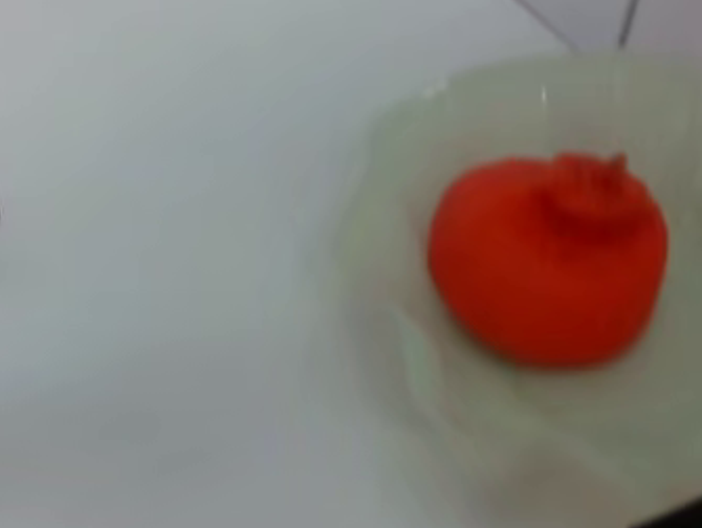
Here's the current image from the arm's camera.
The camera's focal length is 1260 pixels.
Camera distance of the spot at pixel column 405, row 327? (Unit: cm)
42.4 cm
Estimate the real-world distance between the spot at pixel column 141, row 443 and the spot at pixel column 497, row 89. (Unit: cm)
19.9 cm
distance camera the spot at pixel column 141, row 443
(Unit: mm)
442 mm
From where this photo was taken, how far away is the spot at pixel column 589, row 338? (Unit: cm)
45.9 cm
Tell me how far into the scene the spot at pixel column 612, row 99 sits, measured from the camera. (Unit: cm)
52.3 cm
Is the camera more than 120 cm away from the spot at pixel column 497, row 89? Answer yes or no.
No
